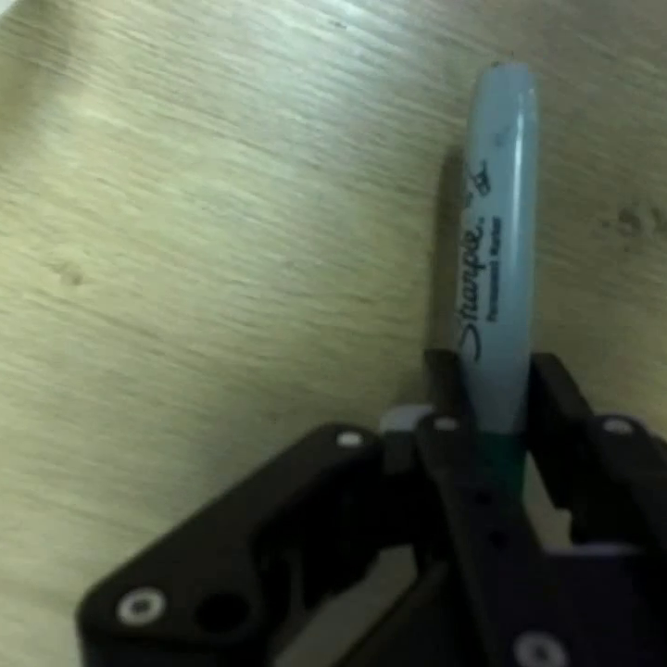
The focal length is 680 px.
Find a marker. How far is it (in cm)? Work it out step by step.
Position in the image: (496, 244)
Endpoints: (459, 275), (534, 279)
Apparent size = √((534 - 459)² + (279 - 275)²) = 75 px
True size ≈ 1.7 cm
Depth = focal length × true size / apparent size = 680 × 1.7 / 75 = 15.4 cm
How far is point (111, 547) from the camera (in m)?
0.229
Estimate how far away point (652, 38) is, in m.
0.214
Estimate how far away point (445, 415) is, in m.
0.132
